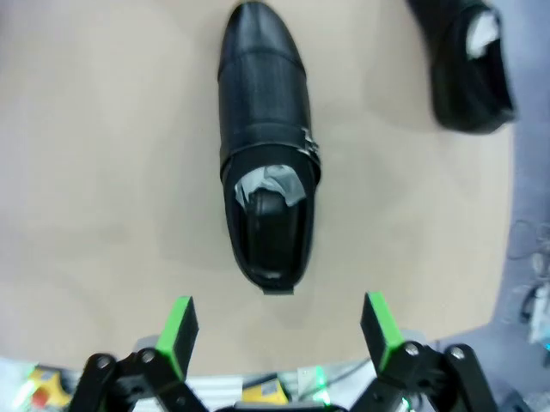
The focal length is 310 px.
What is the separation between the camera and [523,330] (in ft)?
5.033

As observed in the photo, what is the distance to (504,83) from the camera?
225mm

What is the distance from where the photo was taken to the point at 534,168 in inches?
51.12

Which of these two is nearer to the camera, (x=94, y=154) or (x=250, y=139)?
(x=250, y=139)

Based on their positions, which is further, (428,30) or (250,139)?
(428,30)

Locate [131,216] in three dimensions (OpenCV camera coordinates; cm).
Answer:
(-15.5, 0.4, 31.4)

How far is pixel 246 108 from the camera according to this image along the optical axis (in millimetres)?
237

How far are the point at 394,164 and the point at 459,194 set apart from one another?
10.2cm

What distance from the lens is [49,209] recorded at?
30.3cm

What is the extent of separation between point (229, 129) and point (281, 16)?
15.0cm

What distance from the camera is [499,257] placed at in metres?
0.365

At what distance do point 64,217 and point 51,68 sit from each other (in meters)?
0.179

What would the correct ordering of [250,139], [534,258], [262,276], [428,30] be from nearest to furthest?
[250,139]
[262,276]
[428,30]
[534,258]

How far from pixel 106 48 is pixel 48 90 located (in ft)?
0.287

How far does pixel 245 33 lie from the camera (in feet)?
0.805

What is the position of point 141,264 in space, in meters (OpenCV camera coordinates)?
(-0.150, 0.059, 0.326)

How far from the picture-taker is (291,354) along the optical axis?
36.6 centimetres

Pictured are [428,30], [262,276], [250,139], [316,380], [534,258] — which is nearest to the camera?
[250,139]

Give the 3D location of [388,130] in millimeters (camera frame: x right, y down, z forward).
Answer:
(122, -89, 316)

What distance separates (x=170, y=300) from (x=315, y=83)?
0.288 m

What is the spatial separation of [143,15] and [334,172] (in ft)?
0.887

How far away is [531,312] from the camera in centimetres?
150.7
